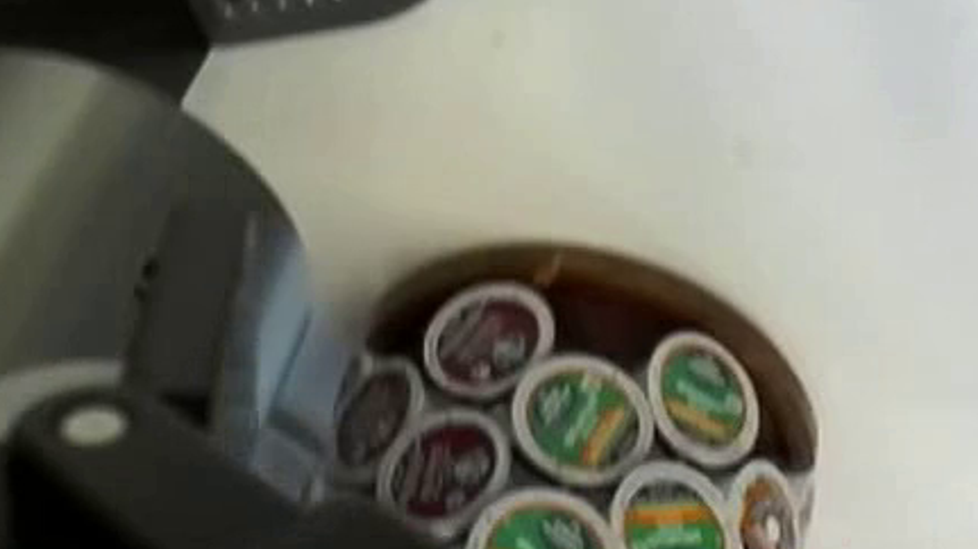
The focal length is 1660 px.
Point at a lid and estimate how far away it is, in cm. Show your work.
Pixel: (577, 404)
Edge pixels: (513, 427), (648, 412)
Size in the image = √((648 − 513)² + (427 − 412)²) = 136 px
Actual size ≈ 4.9 cm
Distance from the camera = focal length × actual size / size in the image = 1660 × 4.9 / 136 = 59.8 cm
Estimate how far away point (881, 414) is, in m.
0.667
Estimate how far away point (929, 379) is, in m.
0.647
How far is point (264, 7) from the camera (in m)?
0.580
